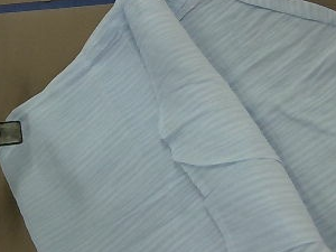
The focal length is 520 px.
What is the distance between the point at (63, 171) and the shirt at pixel (259, 177), measured point to point? Measure in centimetres. -> 19.5cm.
What is the distance between the point at (127, 58) and the point at (27, 193), measured point to point? Measure in centimetres. -> 16.8cm.
What is the distance between the point at (202, 2) and the point at (290, 251), measured point to point? Measure in centimetres. -> 20.5cm.
What is the distance between the point at (155, 57) and the point at (88, 99), measured point to point? Measure in centimetres. -> 9.2cm.
Compute the depth of the point at (155, 57) in camera coordinates. Measure in centimetres. -> 42.5cm.
Camera-to-shirt at pixel (259, 177) range? Measure in centimetres. -> 38.5cm.
